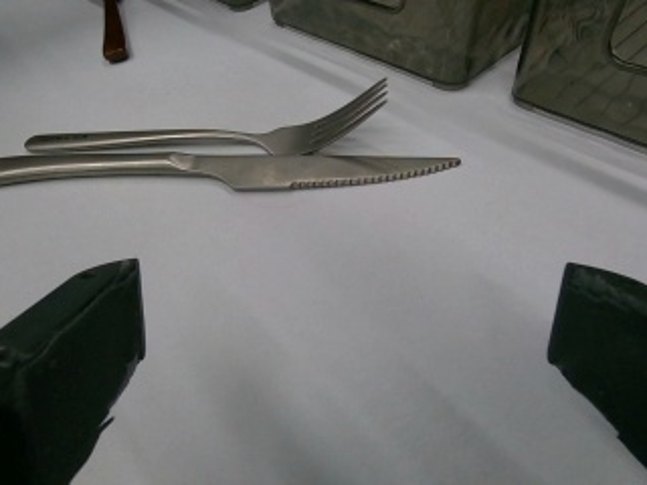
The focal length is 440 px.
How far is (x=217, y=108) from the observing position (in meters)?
0.233

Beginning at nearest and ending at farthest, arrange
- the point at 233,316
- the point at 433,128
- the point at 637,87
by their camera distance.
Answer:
the point at 233,316 → the point at 637,87 → the point at 433,128

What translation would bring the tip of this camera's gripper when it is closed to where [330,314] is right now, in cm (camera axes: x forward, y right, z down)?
(3.4, -0.1, 1.5)

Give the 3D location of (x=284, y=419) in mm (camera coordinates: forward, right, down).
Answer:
(126, -12, 51)

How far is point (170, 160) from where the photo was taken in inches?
7.81

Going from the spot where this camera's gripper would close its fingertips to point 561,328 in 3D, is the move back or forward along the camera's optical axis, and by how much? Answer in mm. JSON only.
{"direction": "back", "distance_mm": 26}

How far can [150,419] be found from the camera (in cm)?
12.9

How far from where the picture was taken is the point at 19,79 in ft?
0.914

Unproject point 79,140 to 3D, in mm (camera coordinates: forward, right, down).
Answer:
(218, -125, -52)

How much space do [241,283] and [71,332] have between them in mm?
96

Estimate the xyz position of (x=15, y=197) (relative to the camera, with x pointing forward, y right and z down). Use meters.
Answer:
(0.201, -0.148, -0.022)

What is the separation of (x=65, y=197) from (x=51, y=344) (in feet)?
0.544

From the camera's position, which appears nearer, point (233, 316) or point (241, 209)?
point (233, 316)

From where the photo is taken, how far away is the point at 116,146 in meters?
0.215

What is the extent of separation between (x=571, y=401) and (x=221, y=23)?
0.300 metres

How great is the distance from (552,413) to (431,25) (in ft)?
0.554

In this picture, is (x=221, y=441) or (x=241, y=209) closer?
(x=221, y=441)

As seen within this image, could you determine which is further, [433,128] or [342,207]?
[433,128]

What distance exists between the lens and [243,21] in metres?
0.300

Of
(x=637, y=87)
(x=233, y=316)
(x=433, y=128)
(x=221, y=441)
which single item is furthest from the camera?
(x=433, y=128)

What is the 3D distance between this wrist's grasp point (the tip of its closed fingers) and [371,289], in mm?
42

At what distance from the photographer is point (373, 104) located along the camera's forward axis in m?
0.205

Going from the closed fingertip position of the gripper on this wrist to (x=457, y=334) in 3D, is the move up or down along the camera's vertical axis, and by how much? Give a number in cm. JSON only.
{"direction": "down", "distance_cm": 2.0}

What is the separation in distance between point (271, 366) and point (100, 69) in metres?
0.242

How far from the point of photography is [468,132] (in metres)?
0.200

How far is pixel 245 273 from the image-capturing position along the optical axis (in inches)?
6.31

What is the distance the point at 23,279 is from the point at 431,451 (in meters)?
0.162
